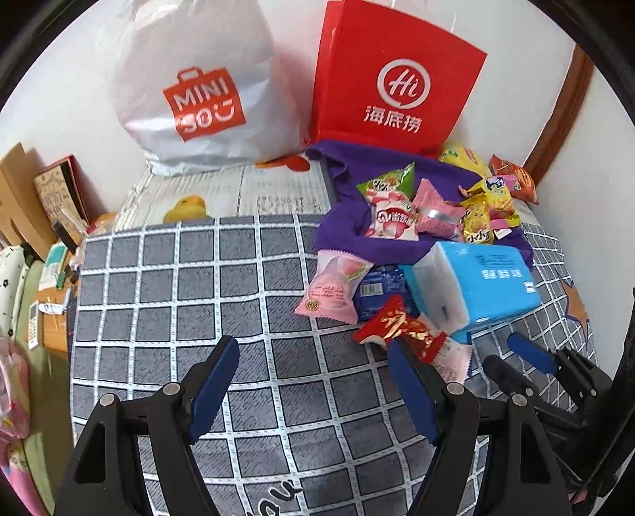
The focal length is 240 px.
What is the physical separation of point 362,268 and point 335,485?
18.4 cm

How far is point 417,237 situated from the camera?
25.8 centimetres

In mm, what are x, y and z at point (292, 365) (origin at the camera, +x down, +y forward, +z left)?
(72, 186, 16)

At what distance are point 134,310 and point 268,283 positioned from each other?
0.134m

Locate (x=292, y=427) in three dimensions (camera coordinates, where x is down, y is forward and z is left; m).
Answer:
(0.114, 0.157, 0.016)

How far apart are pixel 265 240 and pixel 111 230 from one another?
21.4cm

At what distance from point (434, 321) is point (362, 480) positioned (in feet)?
0.523

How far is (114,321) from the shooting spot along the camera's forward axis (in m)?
0.172

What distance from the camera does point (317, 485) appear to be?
0.131 metres

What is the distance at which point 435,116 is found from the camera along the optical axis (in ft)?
0.953

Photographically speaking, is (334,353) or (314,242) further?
(314,242)

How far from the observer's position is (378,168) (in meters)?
0.352

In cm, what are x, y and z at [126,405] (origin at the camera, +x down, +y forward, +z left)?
(4.6, 5.9, 6.7)

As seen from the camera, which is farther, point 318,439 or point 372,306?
point 372,306

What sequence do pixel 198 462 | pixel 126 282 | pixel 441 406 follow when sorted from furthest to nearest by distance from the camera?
1. pixel 126 282
2. pixel 198 462
3. pixel 441 406

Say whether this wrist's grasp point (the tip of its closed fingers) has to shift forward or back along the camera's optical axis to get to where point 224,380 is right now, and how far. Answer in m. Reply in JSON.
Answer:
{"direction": "back", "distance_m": 0.039}

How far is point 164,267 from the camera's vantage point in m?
0.208

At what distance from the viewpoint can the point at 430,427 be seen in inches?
2.43

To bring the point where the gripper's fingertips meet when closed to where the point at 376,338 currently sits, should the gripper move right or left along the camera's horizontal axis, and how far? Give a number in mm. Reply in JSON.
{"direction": "right", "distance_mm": 51}

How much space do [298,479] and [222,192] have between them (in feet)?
1.033

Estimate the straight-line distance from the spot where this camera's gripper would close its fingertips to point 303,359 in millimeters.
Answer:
69

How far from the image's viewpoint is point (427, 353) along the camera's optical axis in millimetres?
182

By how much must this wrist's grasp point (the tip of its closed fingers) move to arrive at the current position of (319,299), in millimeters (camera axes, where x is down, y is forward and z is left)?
(-15, 72, -6)

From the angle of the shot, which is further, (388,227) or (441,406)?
(388,227)

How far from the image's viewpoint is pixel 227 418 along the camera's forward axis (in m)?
0.155

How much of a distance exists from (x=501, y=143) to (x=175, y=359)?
2.604ft

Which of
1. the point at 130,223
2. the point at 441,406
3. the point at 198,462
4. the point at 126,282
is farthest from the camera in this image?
the point at 130,223
